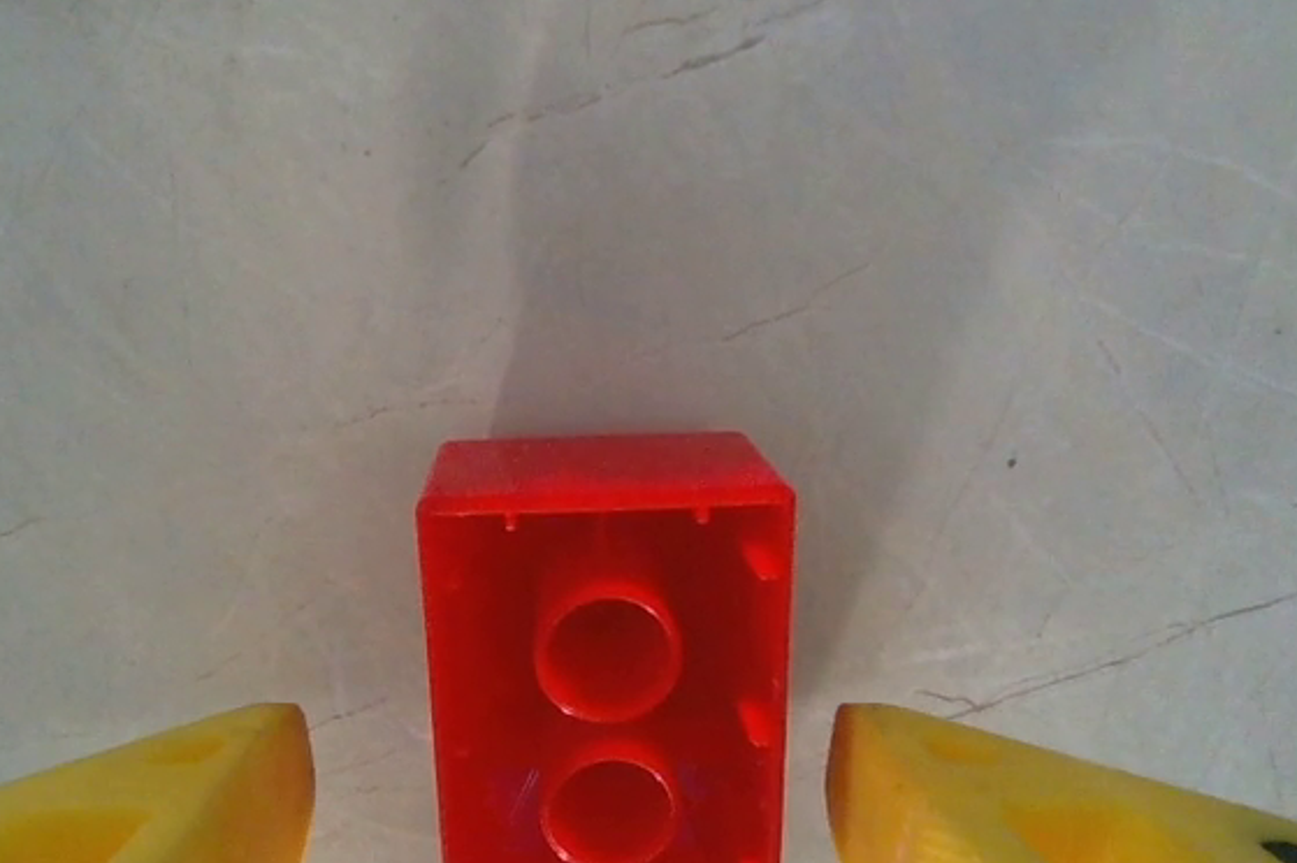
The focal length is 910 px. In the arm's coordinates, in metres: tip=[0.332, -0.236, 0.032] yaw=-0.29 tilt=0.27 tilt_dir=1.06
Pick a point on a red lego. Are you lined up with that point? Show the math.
Red lego: at (609, 574)
Where the gripper would land: (569, 753)
Offset right in the image ≈ 0.003 m
Offset up in the image ≈ 0.024 m
Image right, in the arm's axes = (cos(yaw), sin(yaw)) = (cos(-0.29), sin(-0.29)) = (0.958, -0.286)
Image up, in the arm's axes = (-sin(yaw), cos(yaw)) = (0.286, 0.958)
Move = offset right × image right + offset up × image up = 0.003 × (0.958, -0.286) + 0.024 × (0.286, 0.958) = (0.010, 0.022) m
Target = tip + move = (0.332, -0.236) + (0.010, 0.022) = (0.342, -0.214) m
Distance to move = √(0.010² + 0.022²) = 0.024 m
Lined up (within 0.02 m)? 0.024 ≥ 0.02, so no
